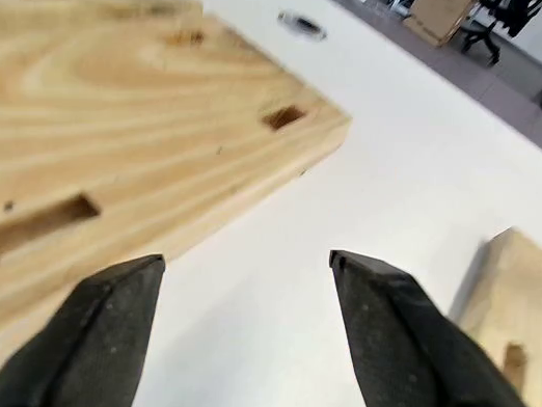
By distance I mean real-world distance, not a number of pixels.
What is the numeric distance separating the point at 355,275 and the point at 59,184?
0.127 meters

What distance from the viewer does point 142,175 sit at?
5.92 inches

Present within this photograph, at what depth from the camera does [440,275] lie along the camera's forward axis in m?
0.210

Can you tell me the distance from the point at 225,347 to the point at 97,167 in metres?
0.102

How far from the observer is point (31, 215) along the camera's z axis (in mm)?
121

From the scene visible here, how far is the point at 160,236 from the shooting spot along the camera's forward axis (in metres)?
0.134

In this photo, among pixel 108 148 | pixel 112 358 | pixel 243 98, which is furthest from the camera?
pixel 243 98

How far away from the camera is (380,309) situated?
0.228 ft

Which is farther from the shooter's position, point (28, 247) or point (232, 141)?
point (232, 141)

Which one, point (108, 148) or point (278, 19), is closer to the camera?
point (108, 148)

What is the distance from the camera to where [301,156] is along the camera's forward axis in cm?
20.5

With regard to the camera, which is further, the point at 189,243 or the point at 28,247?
the point at 189,243

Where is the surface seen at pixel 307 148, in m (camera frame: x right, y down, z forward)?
(0.024, -0.035, 0.210)

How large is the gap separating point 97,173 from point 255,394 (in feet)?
0.394

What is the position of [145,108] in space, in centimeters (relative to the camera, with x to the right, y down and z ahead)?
(-7.2, -5.4, 18.2)

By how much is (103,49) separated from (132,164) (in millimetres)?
102

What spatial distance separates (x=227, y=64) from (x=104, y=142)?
12.4cm

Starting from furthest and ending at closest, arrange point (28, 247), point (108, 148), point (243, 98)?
point (243, 98) > point (108, 148) > point (28, 247)

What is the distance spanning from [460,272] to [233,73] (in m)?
0.213

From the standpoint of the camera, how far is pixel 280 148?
200mm

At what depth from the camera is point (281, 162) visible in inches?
7.57

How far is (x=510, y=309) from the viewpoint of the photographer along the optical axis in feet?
0.581

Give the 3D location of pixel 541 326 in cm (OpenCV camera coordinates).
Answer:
(15.1, 6.9, 17.7)
